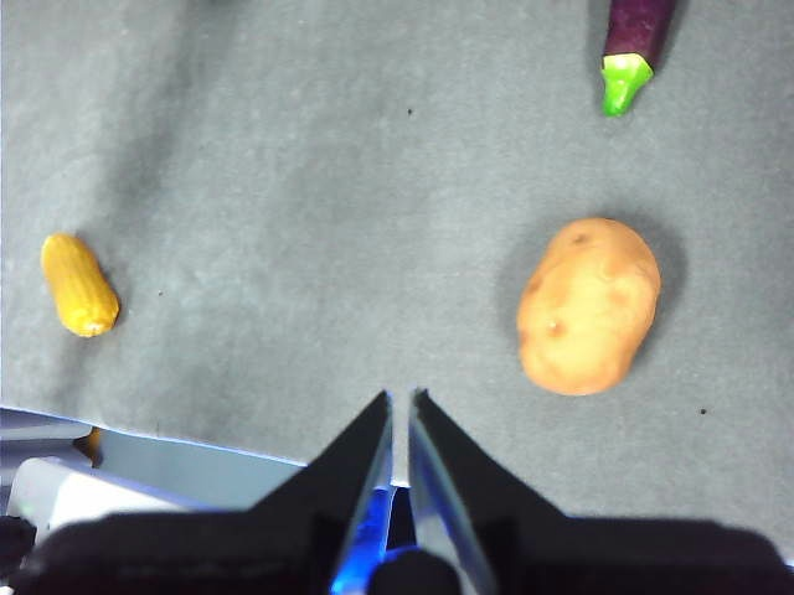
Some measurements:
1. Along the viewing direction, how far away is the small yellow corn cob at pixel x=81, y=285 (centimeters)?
Close to 51.1 cm.
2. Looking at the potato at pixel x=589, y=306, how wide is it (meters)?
Probably around 0.062 m.
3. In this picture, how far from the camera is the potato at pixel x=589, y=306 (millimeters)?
Close to 265 mm.
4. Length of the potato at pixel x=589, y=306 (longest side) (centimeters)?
It's 9.1 cm long.
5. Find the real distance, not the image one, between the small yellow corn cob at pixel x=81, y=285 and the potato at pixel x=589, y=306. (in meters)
It's about 0.455 m.
